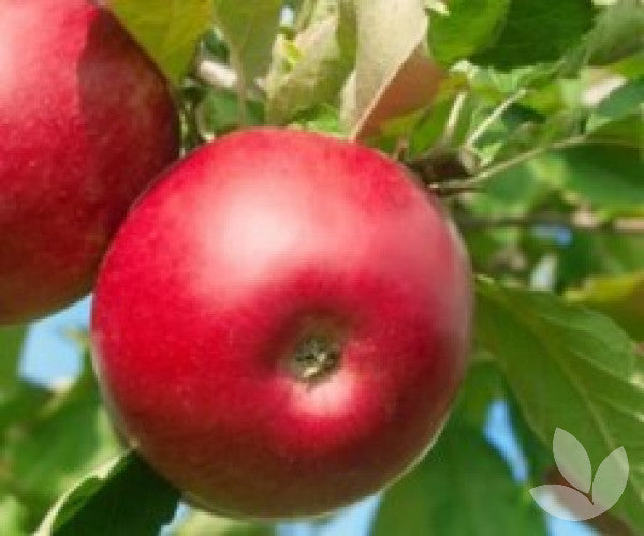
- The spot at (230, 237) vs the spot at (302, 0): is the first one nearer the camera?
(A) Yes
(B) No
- (A)
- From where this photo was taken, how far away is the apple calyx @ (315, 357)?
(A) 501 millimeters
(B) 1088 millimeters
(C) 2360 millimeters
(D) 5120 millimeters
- (A)
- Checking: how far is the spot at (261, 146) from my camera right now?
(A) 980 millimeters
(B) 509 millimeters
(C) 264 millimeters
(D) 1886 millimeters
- (B)
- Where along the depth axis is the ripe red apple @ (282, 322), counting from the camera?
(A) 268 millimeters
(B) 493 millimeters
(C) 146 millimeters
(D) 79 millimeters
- (B)
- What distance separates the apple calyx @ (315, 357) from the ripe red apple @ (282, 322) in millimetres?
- 12 millimeters
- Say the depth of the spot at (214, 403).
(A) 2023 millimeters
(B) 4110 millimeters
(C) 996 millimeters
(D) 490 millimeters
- (D)
